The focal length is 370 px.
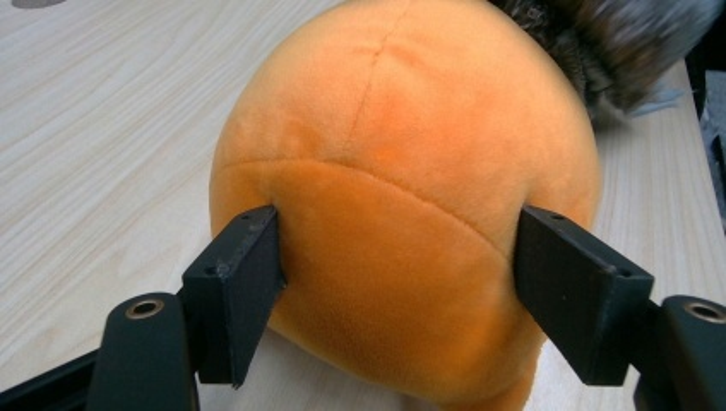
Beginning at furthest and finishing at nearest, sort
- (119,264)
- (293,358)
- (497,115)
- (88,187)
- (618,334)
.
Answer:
1. (88,187)
2. (119,264)
3. (293,358)
4. (497,115)
5. (618,334)

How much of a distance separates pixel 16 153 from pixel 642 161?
352 millimetres

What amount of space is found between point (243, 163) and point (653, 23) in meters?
0.173

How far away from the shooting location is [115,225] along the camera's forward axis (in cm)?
17.8

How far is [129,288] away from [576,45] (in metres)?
0.229

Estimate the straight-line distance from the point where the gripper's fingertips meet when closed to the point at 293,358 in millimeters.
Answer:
68

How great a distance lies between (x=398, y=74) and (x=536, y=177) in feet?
0.138

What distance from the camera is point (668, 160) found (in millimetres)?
208

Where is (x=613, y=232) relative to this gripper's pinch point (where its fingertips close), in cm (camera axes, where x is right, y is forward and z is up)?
(11.0, 6.3, -0.5)

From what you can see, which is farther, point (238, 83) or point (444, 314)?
point (238, 83)

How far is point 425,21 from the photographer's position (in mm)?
92

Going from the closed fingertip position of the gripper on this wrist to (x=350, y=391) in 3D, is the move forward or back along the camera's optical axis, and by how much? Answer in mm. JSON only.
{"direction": "forward", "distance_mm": 21}

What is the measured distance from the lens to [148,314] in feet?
0.208

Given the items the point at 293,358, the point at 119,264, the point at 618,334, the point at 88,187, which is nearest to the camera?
the point at 618,334

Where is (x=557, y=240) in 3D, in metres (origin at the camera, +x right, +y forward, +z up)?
(0.040, 0.077, -0.007)

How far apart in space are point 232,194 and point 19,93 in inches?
9.64

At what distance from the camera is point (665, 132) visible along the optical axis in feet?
0.728

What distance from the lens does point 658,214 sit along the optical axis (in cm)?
18.3

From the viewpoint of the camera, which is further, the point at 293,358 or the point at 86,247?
the point at 86,247

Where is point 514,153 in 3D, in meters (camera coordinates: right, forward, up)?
(0.036, 0.087, 0.012)

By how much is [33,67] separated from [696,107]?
452 millimetres

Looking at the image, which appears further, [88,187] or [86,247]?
[88,187]

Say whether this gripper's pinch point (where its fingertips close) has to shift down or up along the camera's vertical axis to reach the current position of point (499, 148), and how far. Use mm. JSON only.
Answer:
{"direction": "up", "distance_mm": 21}

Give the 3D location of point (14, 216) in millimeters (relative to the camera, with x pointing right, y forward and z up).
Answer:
(-171, 181, -5)

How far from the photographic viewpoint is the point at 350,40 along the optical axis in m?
0.093

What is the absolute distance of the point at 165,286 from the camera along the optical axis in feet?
0.519

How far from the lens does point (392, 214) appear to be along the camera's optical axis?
8.3 cm
